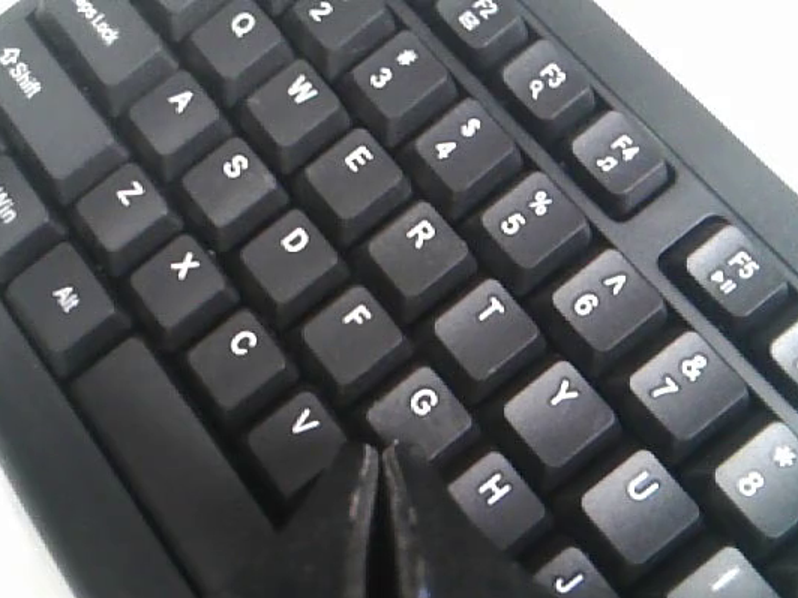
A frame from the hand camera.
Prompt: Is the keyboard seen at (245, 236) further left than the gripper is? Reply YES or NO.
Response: YES.

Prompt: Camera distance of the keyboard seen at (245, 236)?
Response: 139 mm.

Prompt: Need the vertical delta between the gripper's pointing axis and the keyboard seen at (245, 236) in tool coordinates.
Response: 42 mm up.

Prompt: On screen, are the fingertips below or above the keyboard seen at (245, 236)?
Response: Below.

